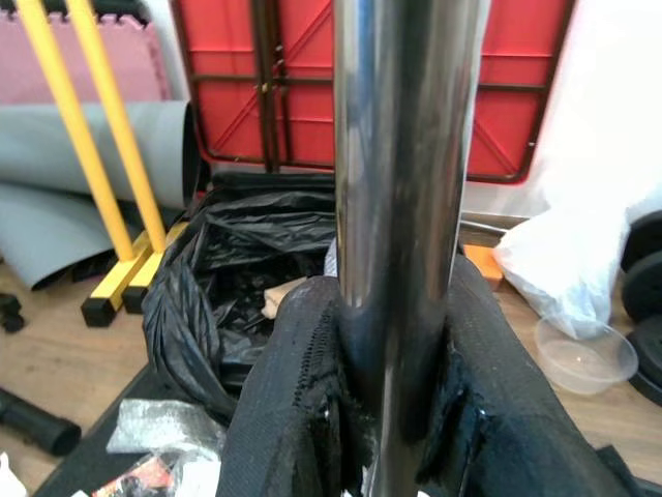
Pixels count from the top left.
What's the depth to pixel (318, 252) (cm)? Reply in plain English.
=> 72.3 centimetres or so.
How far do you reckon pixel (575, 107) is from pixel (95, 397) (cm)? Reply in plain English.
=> Just about 118.0 centimetres.
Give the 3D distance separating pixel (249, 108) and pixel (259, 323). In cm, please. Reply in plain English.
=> 57.4 centimetres
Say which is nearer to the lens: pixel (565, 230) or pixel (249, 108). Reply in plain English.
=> Pixel (565, 230), I think.
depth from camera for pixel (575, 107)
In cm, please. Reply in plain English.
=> That's 95.5 centimetres.
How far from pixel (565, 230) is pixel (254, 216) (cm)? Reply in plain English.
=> Straight line: 63.7 centimetres.
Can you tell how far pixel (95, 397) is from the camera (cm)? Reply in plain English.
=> It's about 80.0 centimetres away.
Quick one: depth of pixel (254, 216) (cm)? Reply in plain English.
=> That's 76.5 centimetres.
